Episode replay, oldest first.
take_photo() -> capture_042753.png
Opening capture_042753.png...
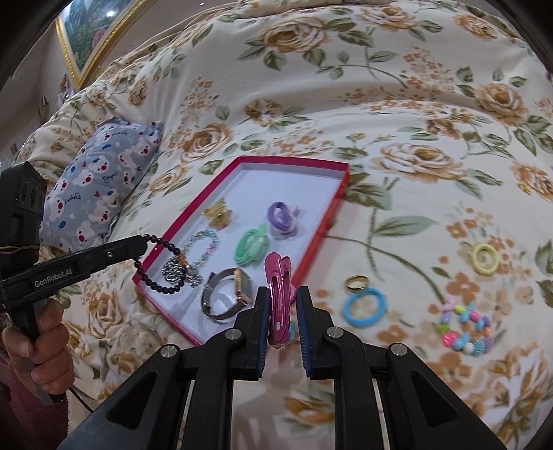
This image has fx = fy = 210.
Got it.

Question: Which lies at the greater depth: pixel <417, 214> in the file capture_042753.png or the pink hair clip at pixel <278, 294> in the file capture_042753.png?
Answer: Pixel <417, 214> in the file capture_042753.png.

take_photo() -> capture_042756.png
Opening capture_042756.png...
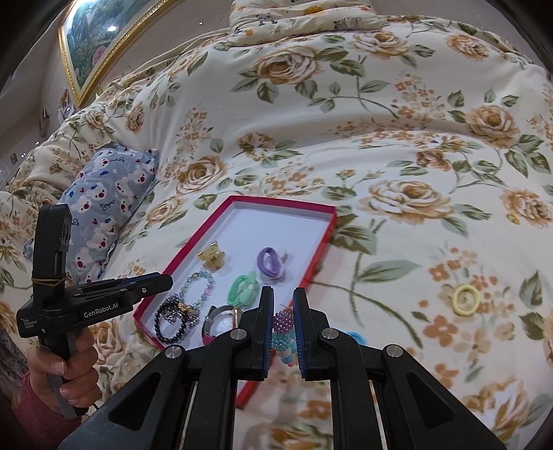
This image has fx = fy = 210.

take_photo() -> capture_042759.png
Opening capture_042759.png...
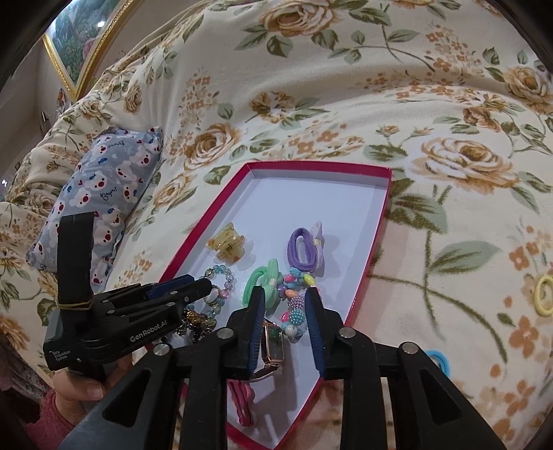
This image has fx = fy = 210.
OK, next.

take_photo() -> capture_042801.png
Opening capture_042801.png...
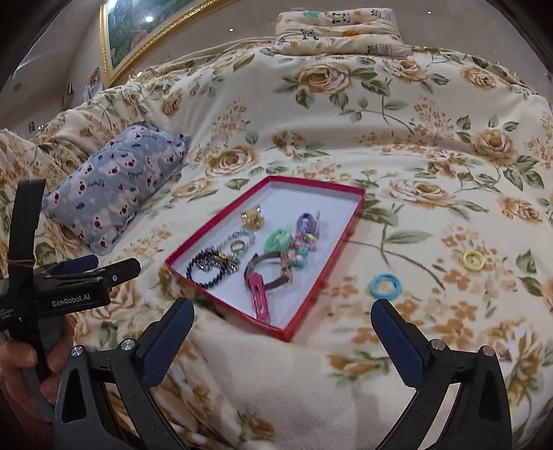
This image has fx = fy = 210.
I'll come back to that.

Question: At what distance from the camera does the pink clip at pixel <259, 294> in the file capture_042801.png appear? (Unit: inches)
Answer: 9.0 inches.

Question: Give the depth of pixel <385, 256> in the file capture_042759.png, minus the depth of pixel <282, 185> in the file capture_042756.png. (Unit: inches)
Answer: -10.6 inches.

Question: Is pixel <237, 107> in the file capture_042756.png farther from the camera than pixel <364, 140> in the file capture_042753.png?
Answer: Yes.

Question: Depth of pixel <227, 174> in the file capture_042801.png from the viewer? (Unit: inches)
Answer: 24.4 inches.

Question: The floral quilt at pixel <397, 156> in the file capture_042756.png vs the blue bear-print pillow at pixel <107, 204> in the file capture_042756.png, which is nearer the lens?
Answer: The floral quilt.

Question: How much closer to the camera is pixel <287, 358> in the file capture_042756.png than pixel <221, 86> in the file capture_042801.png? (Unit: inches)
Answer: 18.3 inches.

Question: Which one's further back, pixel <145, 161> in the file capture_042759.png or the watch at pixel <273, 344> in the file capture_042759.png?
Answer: Pixel <145, 161> in the file capture_042759.png.

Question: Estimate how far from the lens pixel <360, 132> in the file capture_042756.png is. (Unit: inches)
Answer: 18.3 inches.

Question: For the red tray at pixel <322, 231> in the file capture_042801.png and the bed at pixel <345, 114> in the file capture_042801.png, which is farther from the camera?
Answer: The bed.

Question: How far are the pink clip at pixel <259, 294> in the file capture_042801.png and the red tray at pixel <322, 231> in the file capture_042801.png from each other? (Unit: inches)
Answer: 5.8 inches.

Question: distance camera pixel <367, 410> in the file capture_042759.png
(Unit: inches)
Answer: 1.6 inches.

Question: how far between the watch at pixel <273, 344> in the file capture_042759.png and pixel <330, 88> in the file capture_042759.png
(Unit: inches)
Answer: 18.5 inches.

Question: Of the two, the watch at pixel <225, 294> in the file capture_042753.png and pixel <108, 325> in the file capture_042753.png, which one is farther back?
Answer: Pixel <108, 325> in the file capture_042753.png.

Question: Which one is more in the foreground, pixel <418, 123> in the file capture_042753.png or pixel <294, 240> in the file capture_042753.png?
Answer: Pixel <294, 240> in the file capture_042753.png.

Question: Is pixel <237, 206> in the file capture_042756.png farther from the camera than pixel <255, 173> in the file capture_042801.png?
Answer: No.

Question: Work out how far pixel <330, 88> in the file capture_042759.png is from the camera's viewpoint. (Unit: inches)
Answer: 14.4 inches.

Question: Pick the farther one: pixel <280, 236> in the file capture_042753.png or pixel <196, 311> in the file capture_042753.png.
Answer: Pixel <280, 236> in the file capture_042753.png.

